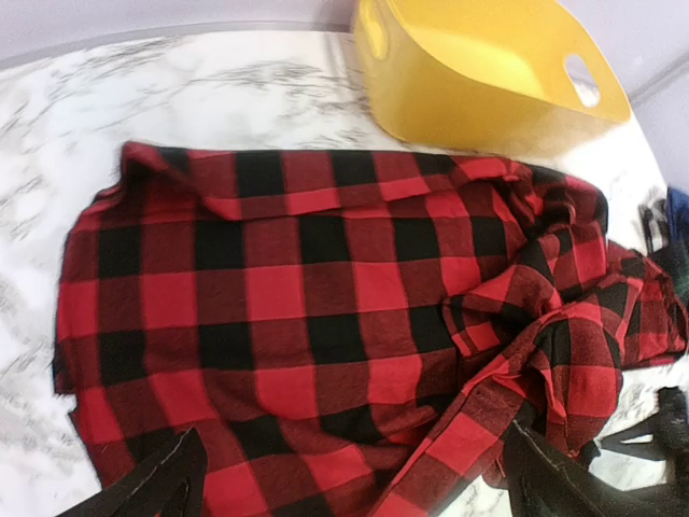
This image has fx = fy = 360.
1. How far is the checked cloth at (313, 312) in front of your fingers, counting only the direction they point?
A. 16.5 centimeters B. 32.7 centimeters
A. 16.5 centimeters
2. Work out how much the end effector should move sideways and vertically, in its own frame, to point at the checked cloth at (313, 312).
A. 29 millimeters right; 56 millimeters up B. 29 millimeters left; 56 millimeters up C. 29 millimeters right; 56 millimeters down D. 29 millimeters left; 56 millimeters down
D. 29 millimeters left; 56 millimeters down
